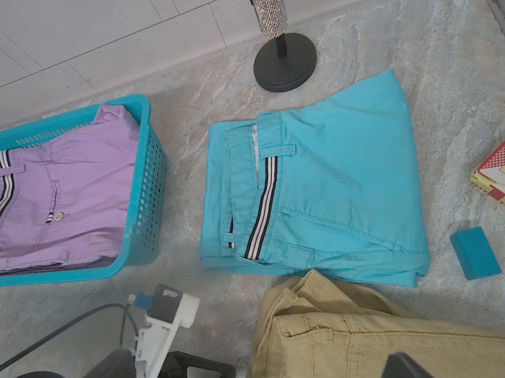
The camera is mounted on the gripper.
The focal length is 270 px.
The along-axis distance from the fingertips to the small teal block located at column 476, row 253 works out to 0.183 m.
